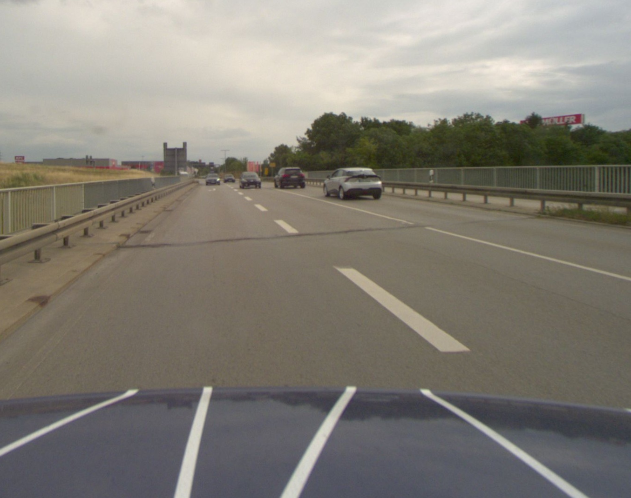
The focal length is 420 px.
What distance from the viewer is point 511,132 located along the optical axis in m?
79.3

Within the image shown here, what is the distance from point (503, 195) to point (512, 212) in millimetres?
1240

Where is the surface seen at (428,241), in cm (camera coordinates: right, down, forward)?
(225, -21, 1004)

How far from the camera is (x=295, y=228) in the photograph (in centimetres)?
1173

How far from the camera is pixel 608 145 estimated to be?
86.5m

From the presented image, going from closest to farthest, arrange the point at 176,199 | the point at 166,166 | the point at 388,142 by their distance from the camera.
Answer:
1. the point at 176,199
2. the point at 166,166
3. the point at 388,142

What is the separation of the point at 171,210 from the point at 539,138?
252 ft

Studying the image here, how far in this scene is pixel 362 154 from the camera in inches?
2656

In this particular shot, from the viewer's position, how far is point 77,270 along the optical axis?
6.35m

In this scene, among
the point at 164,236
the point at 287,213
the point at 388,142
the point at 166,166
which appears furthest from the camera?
the point at 388,142

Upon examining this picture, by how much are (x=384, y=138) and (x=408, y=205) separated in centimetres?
5223

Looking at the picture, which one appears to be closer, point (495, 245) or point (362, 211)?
point (495, 245)

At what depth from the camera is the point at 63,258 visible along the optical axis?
7.10m

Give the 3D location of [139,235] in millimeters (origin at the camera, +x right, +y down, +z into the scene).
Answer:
(-4540, -274, 10345)

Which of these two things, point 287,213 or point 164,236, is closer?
point 164,236

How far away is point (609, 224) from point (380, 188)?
860 cm

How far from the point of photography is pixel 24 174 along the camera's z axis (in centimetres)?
5712

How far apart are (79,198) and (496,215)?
12.4 metres

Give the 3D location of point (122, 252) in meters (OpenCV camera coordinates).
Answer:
(-3.96, 0.15, 8.22)

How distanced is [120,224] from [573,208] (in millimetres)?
12564

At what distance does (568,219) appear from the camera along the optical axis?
42.7 feet

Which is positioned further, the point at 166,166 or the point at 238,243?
the point at 166,166

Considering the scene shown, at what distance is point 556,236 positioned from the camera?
1092 cm
